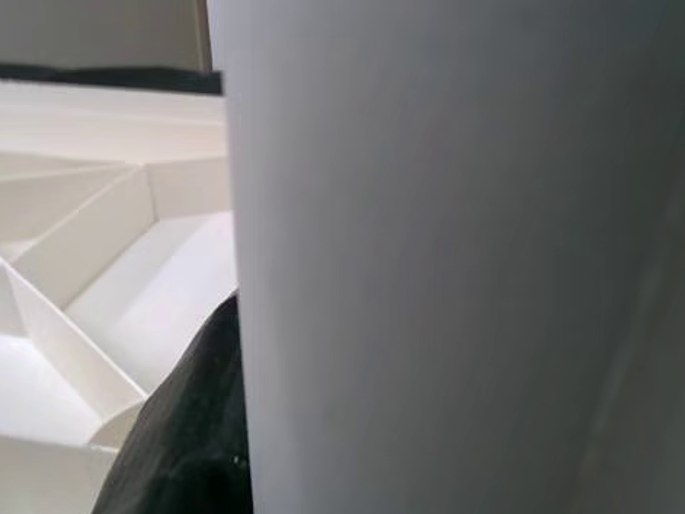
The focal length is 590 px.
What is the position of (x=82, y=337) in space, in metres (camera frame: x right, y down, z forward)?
(-0.093, 0.028, 0.214)

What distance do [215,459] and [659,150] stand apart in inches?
1.93

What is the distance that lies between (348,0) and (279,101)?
0.035 feet

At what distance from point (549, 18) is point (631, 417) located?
3.6cm

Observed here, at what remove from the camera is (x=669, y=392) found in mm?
52

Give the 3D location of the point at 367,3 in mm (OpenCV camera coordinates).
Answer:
(2, -19, 42)

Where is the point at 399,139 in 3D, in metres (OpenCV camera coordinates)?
(0.004, -0.009, 0.045)

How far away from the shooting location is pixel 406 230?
1.86 inches

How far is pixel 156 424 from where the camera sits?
0.07 meters

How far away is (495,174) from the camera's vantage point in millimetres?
44

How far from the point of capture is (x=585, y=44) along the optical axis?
39 mm

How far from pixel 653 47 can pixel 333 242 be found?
0.03 metres

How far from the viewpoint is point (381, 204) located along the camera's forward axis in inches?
1.86

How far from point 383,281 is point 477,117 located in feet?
0.05

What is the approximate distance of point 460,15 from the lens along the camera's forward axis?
1.57 inches

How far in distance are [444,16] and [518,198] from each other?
1.4cm

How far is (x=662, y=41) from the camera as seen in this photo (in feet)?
0.13

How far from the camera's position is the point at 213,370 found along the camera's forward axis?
2.69 inches
